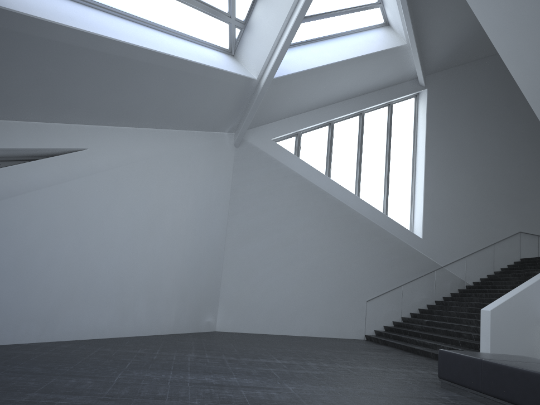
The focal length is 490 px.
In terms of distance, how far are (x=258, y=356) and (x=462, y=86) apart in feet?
50.6

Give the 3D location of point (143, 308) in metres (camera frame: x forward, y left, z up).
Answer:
(11.21, 2.86, -2.40)

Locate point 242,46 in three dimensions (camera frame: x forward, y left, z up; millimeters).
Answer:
(13567, 755, 4266)

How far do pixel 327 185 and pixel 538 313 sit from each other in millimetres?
7590

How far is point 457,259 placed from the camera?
18.7 meters

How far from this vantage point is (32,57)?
7668 mm

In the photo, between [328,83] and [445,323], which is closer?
[445,323]

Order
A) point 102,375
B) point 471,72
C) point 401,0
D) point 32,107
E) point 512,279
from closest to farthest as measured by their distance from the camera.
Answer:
point 102,375 → point 32,107 → point 401,0 → point 512,279 → point 471,72

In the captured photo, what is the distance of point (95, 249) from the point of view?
32.1ft

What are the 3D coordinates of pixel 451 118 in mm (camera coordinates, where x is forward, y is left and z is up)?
(19534, -7146, 3314)

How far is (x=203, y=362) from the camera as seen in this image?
791 centimetres

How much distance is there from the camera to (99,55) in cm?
865

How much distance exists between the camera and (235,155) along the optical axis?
50.3 ft

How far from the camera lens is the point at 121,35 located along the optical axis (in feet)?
29.6

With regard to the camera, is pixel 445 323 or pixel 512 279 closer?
pixel 445 323

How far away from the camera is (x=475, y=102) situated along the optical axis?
66.4ft

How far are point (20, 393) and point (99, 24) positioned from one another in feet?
20.7

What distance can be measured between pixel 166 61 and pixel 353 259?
9.53 m

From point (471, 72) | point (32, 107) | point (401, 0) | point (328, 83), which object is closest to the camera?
point (32, 107)

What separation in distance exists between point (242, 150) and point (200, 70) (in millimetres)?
4461

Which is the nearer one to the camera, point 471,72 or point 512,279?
point 512,279

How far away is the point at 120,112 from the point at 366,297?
34.1 feet

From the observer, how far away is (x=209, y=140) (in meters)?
13.9
